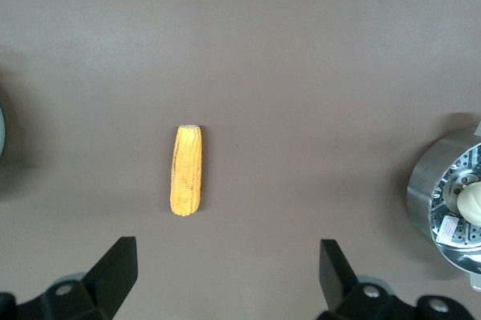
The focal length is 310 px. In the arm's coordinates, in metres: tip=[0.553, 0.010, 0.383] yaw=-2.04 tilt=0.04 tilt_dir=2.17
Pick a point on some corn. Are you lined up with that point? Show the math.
Corn: pixel (186, 170)
Spot straight below the gripper: (247, 133)
Gap right in the picture: about -0.100 m
Gap up in the picture: about -0.053 m
Picture right, in the arm's axes = (cos(yaw), sin(yaw)) = (cos(-2.04), sin(-2.04)) = (-0.452, -0.892)
Picture up, in the arm's axes = (-sin(yaw), cos(yaw)) = (0.892, -0.452)
Move = gap right * picture right + gap up * picture up = -0.100 * (-0.452, -0.892) + (-0.053) * (0.892, -0.452) = (-0.002, 0.113) m
New position = tip + move = (0.553, 0.010) + (-0.002, 0.113) = (0.551, 0.123) m
Distance to move = sqrt((-0.002)^2 + 0.113^2) = 0.113 m
Lined up (within 0.02 m)? 0.113 >= 0.02, so no
